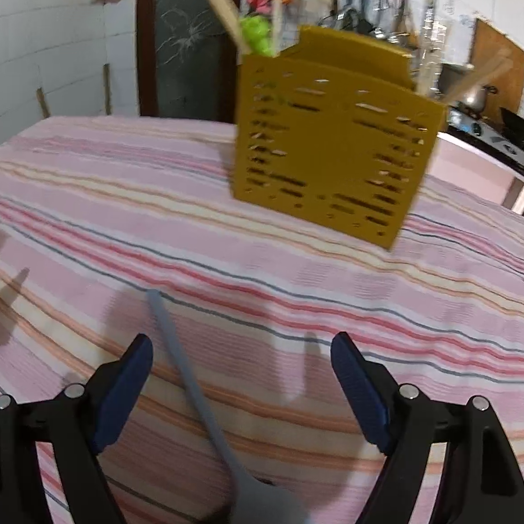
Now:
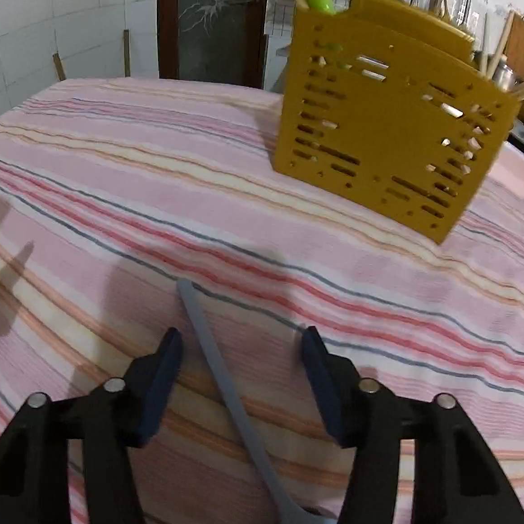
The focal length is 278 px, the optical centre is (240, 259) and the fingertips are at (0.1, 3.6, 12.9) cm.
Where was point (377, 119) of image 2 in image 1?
[317, 145]
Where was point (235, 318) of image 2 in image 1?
[196, 320]
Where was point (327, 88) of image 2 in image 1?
[272, 123]
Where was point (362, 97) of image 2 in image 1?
[302, 127]
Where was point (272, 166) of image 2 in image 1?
[231, 193]
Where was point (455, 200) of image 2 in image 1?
[397, 208]
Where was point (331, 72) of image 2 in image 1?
[274, 108]
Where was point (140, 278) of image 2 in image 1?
[117, 291]
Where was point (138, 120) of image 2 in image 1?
[115, 158]
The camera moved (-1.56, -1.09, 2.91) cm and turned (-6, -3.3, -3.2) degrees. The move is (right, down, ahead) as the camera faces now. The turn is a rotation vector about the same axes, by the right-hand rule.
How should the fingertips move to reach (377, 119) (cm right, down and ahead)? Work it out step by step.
Same point in image 1: (317, 145)
Lens distortion: too large to triangulate
Estimated depth ≈ 14.4 cm
Right of the camera ≈ 8.7 cm
Down from the camera ≈ -8.9 cm
Offset = (right, down, depth) - fingertips = (8.7, -8.9, 14.4) - (0.1, 3.6, 12.9) = (8.6, -12.5, 1.5) cm
Between the fingers? no
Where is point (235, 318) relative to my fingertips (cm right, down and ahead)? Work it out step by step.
Same point in image 1: (196, 320)
Lens distortion: small
With the camera's turn undone = (196, 320) rotated by (6, 3.3, 3.2) degrees = (210, 288)
Parallax in y = 288 - 318 = -30 px
Pixels from centre = 288 - 259 = 29 px
Depth = (focal length * move down - pixels from centre * move ahead) / parallax = (278 * (-1.09) - 29 * 2.91) / (-30) = (-303.02 - 84.39) / (-30) = -387.41 / (-30) = 12.9 cm
Right of the camera = (x - centre x) * depth / focal length = (235 - 240) * 12.9 / 278 = -0.2 cm
Down from the camera = (y - centre y) * depth / focal length = (318 - 259) * 12.9 / 278 = 2.7 cm
Offset = (right, down, depth) - fingertips = (-0.2, 2.7, 12.9) - (0.1, 3.6, 12.9) = (-0.3, -0.9, 0.0) cm
Between the fingers? yes
